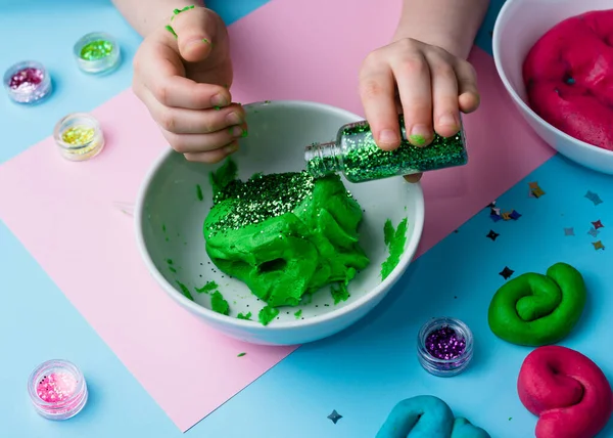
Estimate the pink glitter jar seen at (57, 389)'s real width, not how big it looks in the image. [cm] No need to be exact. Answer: 3 centimeters
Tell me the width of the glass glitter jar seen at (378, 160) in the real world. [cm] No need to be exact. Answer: 3 centimeters
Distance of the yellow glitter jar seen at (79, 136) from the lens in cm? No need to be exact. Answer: 75 centimeters
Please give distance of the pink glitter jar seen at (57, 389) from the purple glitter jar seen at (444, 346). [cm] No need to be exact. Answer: 21 centimeters
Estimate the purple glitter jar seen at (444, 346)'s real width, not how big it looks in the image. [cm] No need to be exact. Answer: 3 centimeters
